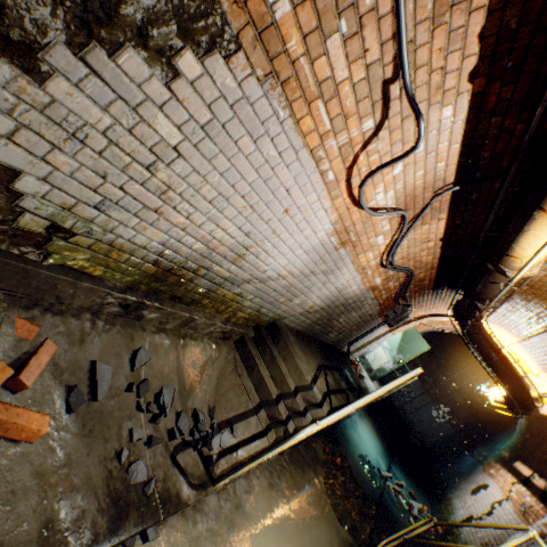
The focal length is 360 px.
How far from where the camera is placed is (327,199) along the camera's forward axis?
3042mm

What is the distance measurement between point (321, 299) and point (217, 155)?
362 cm

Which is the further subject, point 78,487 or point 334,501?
point 334,501

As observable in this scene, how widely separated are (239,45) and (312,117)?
718mm

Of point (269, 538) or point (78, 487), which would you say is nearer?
point (78, 487)

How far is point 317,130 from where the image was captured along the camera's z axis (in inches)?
88.4

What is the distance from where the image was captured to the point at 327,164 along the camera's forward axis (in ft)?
8.55

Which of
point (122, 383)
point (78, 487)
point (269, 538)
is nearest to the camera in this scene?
point (78, 487)

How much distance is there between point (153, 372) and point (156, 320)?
43cm

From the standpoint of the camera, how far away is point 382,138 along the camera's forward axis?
260cm

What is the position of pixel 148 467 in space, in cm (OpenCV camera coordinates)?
(-92, 141, 275)

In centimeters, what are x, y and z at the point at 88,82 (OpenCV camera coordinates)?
(-74, -77, 137)

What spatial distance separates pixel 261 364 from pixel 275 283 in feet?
3.92

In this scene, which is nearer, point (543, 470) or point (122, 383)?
point (122, 383)

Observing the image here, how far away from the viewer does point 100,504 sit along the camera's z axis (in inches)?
89.0

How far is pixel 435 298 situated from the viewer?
8614mm

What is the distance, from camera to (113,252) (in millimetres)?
2334

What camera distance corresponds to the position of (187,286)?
318 centimetres

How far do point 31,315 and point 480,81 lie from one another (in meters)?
3.13

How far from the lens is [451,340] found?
17936 mm

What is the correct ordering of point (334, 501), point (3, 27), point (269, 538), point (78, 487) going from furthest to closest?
point (334, 501)
point (269, 538)
point (78, 487)
point (3, 27)

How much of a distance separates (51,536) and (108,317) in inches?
50.7

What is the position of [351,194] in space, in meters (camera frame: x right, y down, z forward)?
(0.67, -0.69, 3.13)
